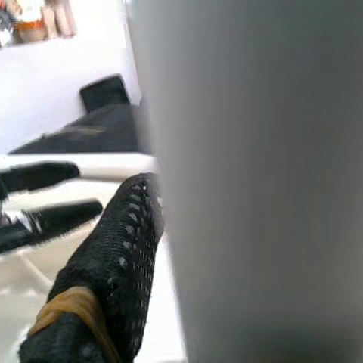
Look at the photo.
What is the true 3D distance from the leg at (281, 175) to pixel (117, 273)? Answer: 37mm.
Is the leg at (281, 175) more than 70mm from where the picture was taken? Answer yes or no. Answer: No.
How much further from the camera does pixel (118, 263) appear to be than pixel (320, 88)? Answer: 23mm.
From the camera's point of view, is pixel (117, 273) or pixel (196, 30) farther away? Answer: Pixel (117, 273).
What is the Euclidean distance between pixel (217, 42) and pixel (206, 224)? Answer: 29mm.
Tell me the distance from the camera to pixel (291, 204). Answer: 47mm.
